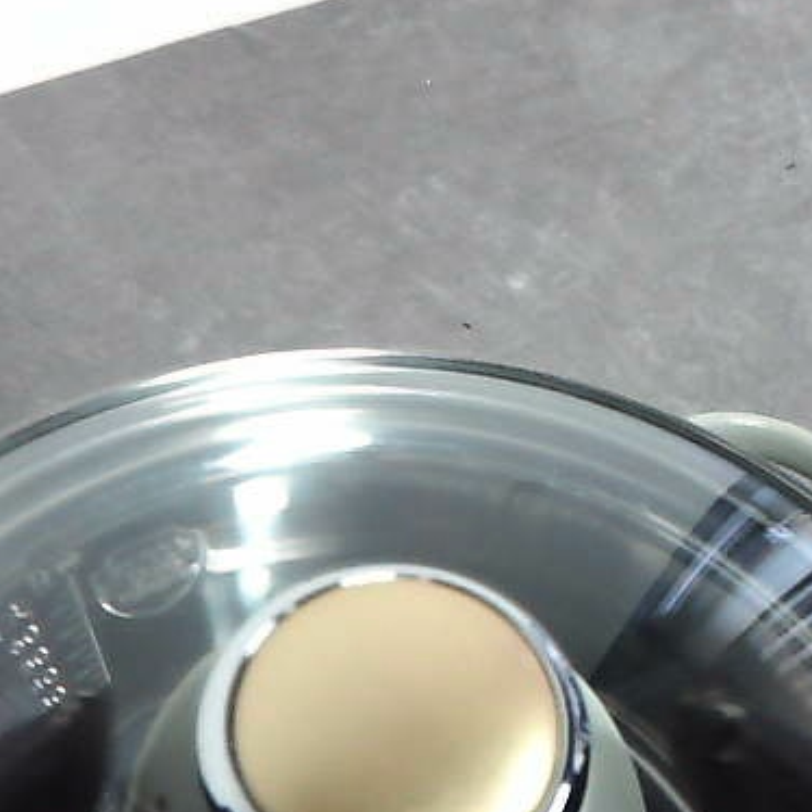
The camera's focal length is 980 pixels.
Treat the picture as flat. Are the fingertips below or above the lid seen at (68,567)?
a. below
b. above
a. below

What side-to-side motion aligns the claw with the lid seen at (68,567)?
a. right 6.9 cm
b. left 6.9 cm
b. left 6.9 cm

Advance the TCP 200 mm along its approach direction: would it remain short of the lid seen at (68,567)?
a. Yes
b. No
b. No

